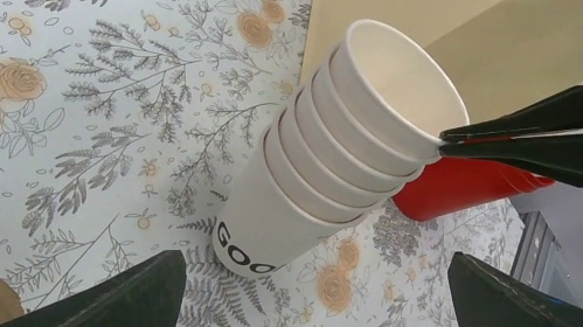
### In the camera's view, which direction should the gripper travel to reach the top cup at pixel (389, 81), left or right?
1. left
2. right
2.

### Suppose the image is cut down the middle and the two halves trade places. Would the top cup at pixel (389, 81) then sit in the right-hand half?
1. no
2. yes
1.

